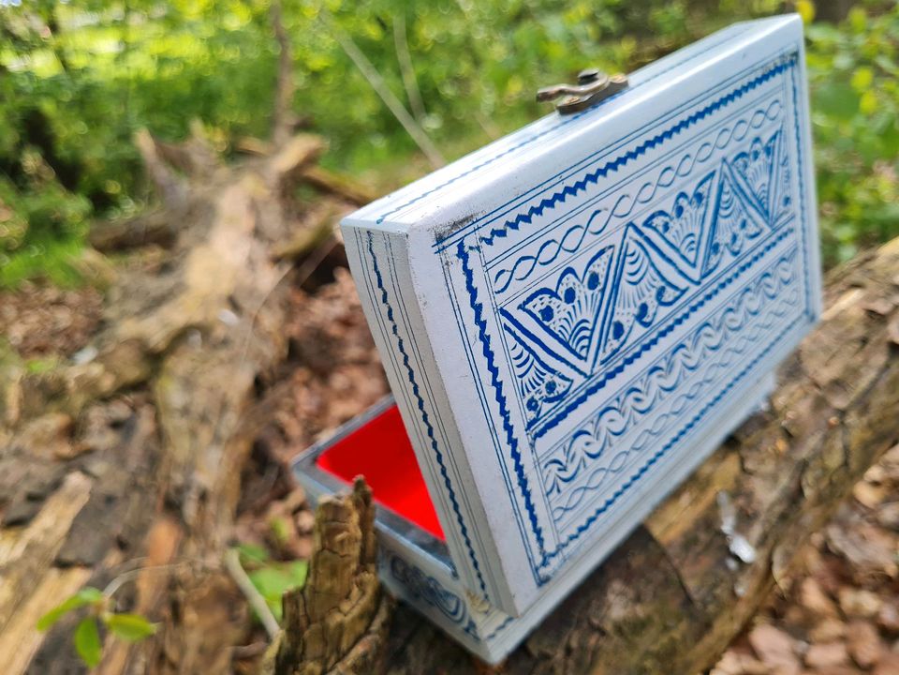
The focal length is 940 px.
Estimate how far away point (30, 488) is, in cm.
31.5
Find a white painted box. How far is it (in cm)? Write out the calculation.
Location: (582, 324)
Edge pixels: (400, 592), (793, 15)
Apparent size = √((793 - 400)² + (592 - 15)²) = 698 px
Physical size ≈ 16.9 cm
Distance from the camera = focal length · physical size / apparent size = 940 · 16.9 / 698 = 22.8 cm
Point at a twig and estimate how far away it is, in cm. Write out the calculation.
Location: (386, 95)
Edge pixels: (322, 12), (440, 166)
Apparent size = √((440 - 322)² + (166 - 12)²) = 194 px
Physical size ≈ 14.1 cm
Distance from the camera = focal length · physical size / apparent size = 940 · 14.1 / 194 = 68.3 cm
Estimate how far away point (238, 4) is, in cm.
88.2
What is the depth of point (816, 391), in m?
0.297
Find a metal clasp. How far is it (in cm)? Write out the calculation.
Location: (583, 91)
Edge pixels: (538, 100), (626, 79)
Apparent size = √((626 - 538)² + (100 - 79)²) = 90 px
Physical size ≈ 2.3 cm
Distance from the camera = focal length · physical size / apparent size = 940 · 2.3 / 90 = 24.0 cm
